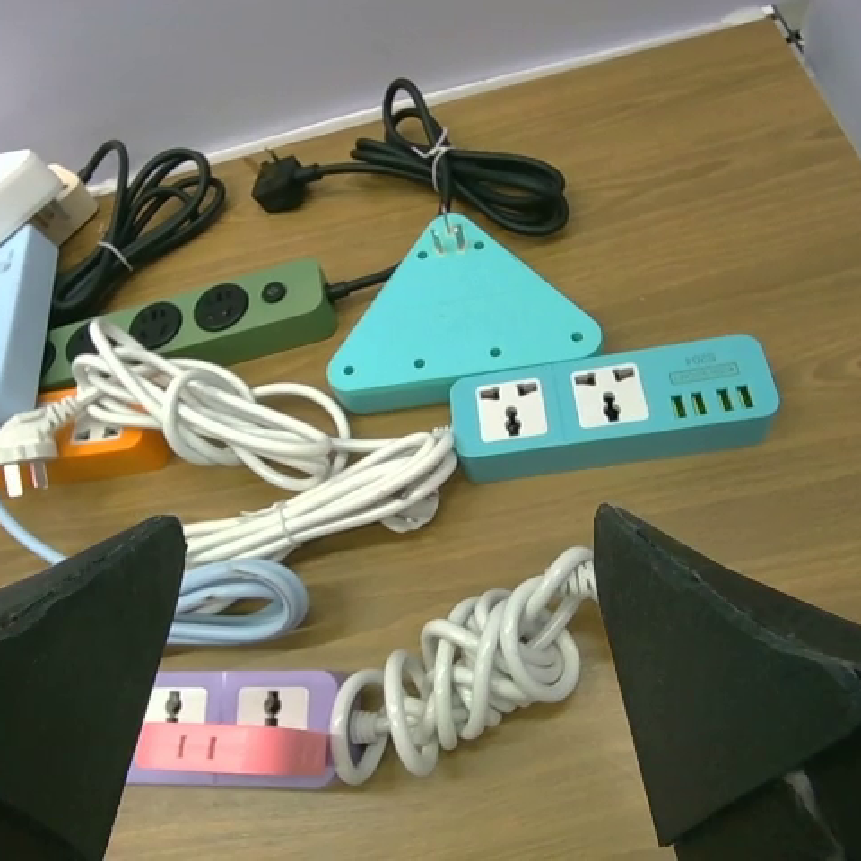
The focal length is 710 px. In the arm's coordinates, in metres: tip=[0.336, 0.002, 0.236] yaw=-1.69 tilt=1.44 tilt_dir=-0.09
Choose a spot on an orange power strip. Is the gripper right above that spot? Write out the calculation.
Orange power strip: pixel (94, 449)
Spot straight below the gripper: (493, 698)
Error right in the image ≈ -0.224 m
Error up in the image ≈ 0.151 m
Image right, in the arm's axes = (cos(yaw), sin(yaw)) = (cos(-1.69), sin(-1.69)) = (-0.119, -0.993)
Image up, in the arm's axes = (-sin(yaw), cos(yaw)) = (0.993, -0.119)
Move = error right · image right + error up · image up = -0.224 · (-0.119, -0.993) + 0.151 · (0.993, -0.119) = (0.177, 0.204) m
Goal = tip + move = (0.336, 0.002) + (0.177, 0.204) = (0.513, 0.206) m
Length of the move = √(0.177² + 0.204²) = 0.270 m
Lined up (within 0.02 m)? 0.270 ≥ 0.02, so no
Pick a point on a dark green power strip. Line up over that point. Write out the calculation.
Dark green power strip: pixel (266, 313)
Spot straight below the gripper: (493, 698)
Error right in the image ≈ -0.124 m
Error up in the image ≈ 0.233 m
Image right, in the arm's axes = (cos(yaw), sin(yaw)) = (cos(-1.69), sin(-1.69)) = (-0.119, -0.993)
Image up, in the arm's axes = (-sin(yaw), cos(yaw)) = (0.993, -0.119)
Move = error right · image right + error up · image up = -0.124 · (-0.119, -0.993) + 0.233 · (0.993, -0.119) = (0.246, 0.095) m
Goal = tip + move = (0.336, 0.002) + (0.246, 0.095) = (0.582, 0.097) m
Length of the move = √(0.246² + 0.095²) = 0.264 m
Lined up before the move (within 0.02 m)? 0.264 ≥ 0.02, so no
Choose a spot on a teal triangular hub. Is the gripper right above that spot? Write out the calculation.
Teal triangular hub: pixel (465, 309)
Spot straight below the gripper: (493, 698)
Error right in the image ≈ -0.001 m
Error up in the image ≈ 0.209 m
Image right, in the arm's axes = (cos(yaw), sin(yaw)) = (cos(-1.69), sin(-1.69)) = (-0.119, -0.993)
Image up, in the arm's axes = (-sin(yaw), cos(yaw)) = (0.993, -0.119)
Move = error right · image right + error up · image up = -0.001 · (-0.119, -0.993) + 0.209 · (0.993, -0.119) = (0.208, -0.024) m
Goal = tip + move = (0.336, 0.002) + (0.208, -0.024) = (0.544, -0.022) m
Length of the move = √(0.208² + (-0.024)²) = 0.209 m
Lined up (within 0.02 m)? 0.209 ≥ 0.02, so no
